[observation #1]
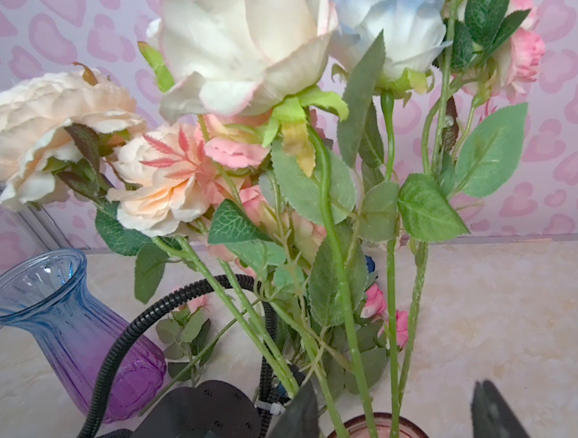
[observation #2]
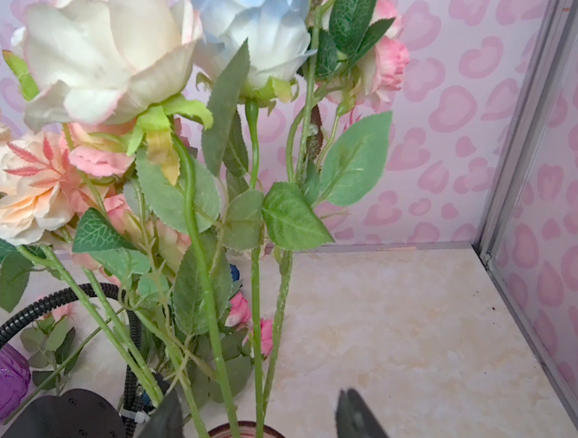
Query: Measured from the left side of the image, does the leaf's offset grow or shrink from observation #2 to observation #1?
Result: grow
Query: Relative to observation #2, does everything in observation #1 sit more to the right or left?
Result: right
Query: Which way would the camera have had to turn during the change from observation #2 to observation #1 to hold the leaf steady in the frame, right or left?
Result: right
